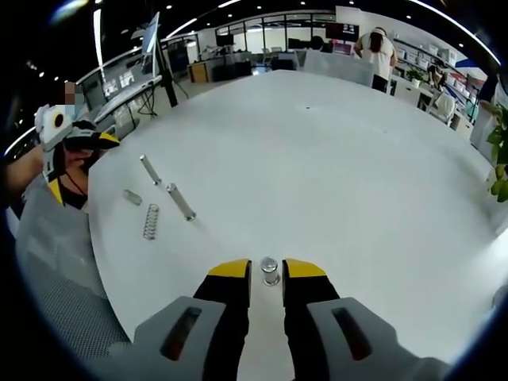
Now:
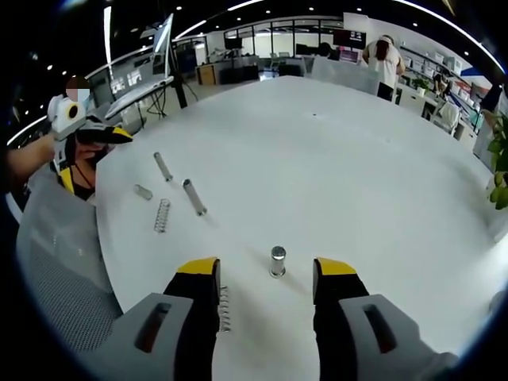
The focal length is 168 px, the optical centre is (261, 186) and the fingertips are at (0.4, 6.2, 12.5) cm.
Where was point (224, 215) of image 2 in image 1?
[213, 219]
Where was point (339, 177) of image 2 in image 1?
[335, 172]
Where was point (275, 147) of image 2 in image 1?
[266, 143]
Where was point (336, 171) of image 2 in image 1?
[331, 165]
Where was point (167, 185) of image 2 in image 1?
[156, 188]
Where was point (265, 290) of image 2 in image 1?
[257, 296]
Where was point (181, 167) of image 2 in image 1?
[171, 168]
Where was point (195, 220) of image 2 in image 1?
[184, 225]
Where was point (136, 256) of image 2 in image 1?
[129, 265]
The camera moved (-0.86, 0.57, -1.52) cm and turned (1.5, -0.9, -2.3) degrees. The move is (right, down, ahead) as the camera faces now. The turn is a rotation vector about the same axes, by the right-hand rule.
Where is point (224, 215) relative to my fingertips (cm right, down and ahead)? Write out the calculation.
Same point in image 1: (213, 219)
Lens distortion: small
Corrected for the turn = (213, 219) rotated by (-1.5, 0.9, 2.3) degrees = (214, 222)
Disparity in x = 214 − 224 = -10 px
Pixels from centre = 214 − 261 = -47 px
Depth = (focal length × move right − pixels from centre × move ahead) / disparity = (168 × (-0.86) − (-47) × (-1.52)) / (-10) = (-144.48 − 71.44) / (-10) = -215.92 / (-10) = 21.6 cm
Right of the camera ≈ -4.9 cm
Down from the camera ≈ 3.8 cm
Offset = (right, down, depth) − fingertips = (-4.9, 3.8, 21.6) − (0.4, 6.2, 12.5) = (-5.3, -2.4, 9.1) cm
Between the fingers? no
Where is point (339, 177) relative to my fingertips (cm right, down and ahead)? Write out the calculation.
Same point in image 1: (335, 172)
Lens distortion: small
Corrected for the turn = (335, 172) rotated by (-1.5, 0.9, 2.3) degrees = (338, 179)
Disparity in y = 179 − 177 = 2 px, too small to triangulate
Depth ≈ 25.9 cm
Right of the camera ≈ 13.0 cm
Down from the camera ≈ -1.6 cm
Offset = (right, down, depth) − fingertips = (13.0, -1.6, 25.9) − (0.4, 6.2, 12.5) = (12.6, -7.8, 13.4) cm
Between the fingers? no
